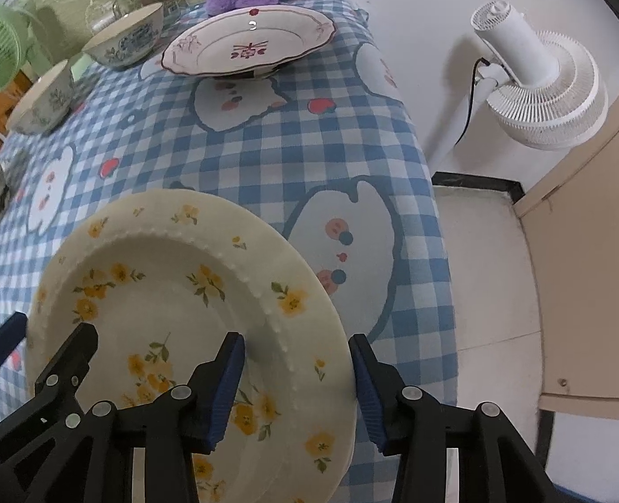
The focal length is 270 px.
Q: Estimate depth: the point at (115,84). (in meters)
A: 0.244m
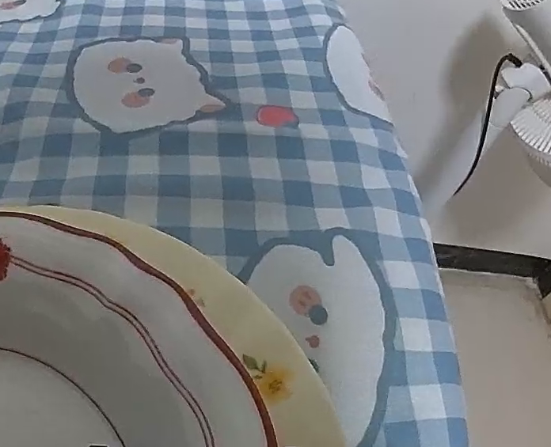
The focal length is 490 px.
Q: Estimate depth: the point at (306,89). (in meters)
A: 0.285m
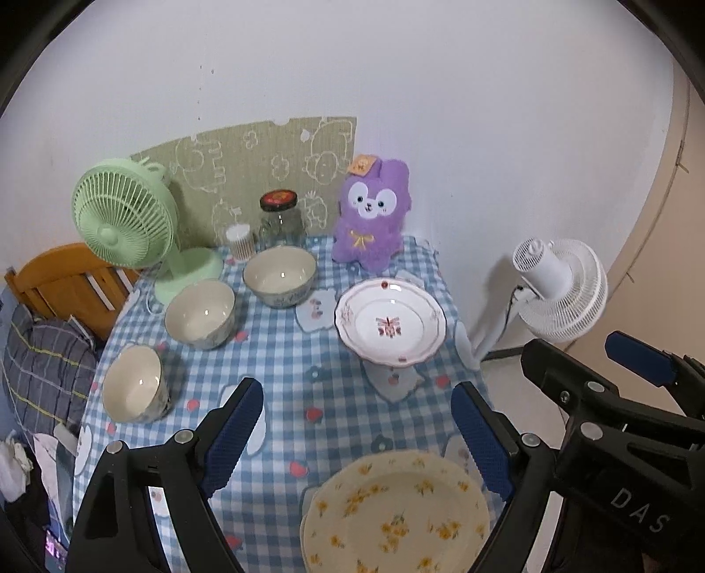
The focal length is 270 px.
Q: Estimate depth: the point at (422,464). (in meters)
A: 0.264m
